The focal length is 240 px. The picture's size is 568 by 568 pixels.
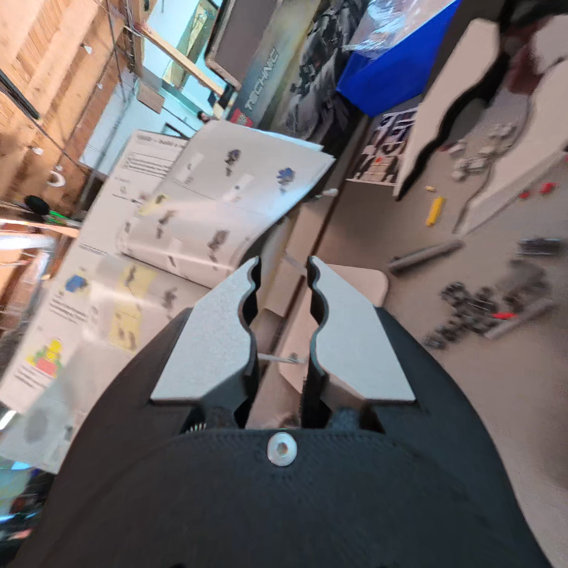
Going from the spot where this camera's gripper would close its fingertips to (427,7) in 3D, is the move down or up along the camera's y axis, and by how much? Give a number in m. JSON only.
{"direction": "up", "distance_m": 0.398}

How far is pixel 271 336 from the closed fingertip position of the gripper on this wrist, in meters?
0.40

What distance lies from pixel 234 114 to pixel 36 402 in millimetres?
535

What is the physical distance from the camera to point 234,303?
9.6 cm

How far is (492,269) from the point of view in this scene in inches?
9.78

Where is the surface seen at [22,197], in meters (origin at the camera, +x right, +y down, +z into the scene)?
(-5.186, -1.713, 4.734)

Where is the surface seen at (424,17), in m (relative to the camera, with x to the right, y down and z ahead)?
(0.213, -0.404, 0.361)

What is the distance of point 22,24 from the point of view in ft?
9.63

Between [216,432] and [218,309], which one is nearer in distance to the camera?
[216,432]

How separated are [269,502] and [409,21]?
1.960 feet

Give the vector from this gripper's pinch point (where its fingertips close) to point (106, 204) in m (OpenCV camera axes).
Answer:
(-0.268, -0.104, 0.208)

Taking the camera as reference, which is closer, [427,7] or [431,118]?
[431,118]

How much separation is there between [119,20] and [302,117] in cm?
760.9

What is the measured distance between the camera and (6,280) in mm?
4724

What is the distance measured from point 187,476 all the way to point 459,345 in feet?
0.93

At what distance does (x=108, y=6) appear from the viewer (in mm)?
4239

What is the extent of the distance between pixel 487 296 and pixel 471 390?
3.72 inches

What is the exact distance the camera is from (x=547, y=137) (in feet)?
0.40

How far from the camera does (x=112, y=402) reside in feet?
0.20

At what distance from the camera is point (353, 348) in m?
0.08

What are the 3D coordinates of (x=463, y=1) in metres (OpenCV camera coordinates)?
(0.101, -0.159, 0.134)

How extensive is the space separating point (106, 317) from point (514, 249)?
0.47 metres

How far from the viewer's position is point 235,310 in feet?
0.30

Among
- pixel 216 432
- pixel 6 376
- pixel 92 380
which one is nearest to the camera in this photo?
pixel 216 432

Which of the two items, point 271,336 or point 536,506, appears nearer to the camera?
point 536,506

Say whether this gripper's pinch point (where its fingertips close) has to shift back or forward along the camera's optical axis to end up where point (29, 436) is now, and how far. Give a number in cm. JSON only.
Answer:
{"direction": "forward", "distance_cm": 10.8}

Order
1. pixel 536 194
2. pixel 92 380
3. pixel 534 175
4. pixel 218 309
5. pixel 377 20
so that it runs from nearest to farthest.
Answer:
pixel 218 309 < pixel 534 175 < pixel 536 194 < pixel 92 380 < pixel 377 20
